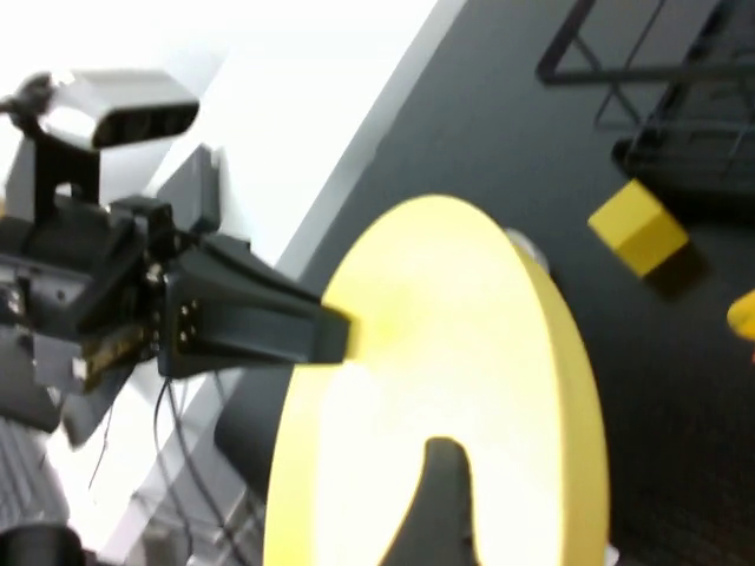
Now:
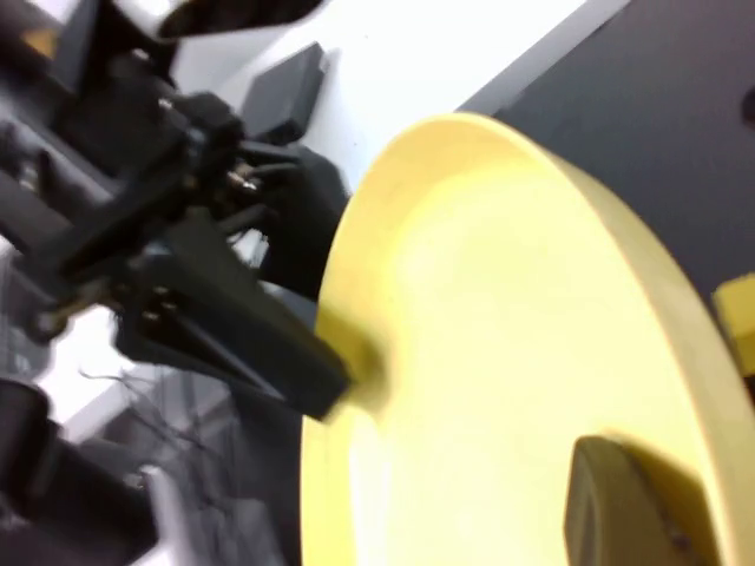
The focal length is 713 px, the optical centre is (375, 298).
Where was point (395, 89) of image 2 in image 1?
[282, 156]
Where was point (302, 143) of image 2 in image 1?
[219, 233]
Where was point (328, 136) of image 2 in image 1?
[238, 222]
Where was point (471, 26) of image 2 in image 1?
[326, 80]
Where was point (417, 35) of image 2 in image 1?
[284, 104]
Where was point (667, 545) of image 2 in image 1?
on the gripper
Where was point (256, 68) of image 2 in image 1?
[158, 185]
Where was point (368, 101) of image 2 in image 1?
[263, 176]
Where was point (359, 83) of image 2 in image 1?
[250, 163]
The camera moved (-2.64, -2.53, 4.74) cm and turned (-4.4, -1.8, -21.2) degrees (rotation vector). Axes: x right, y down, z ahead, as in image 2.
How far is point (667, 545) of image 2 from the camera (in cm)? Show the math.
In image 1: it moves with the camera, so can't triangulate
Depth: about 8.5 cm
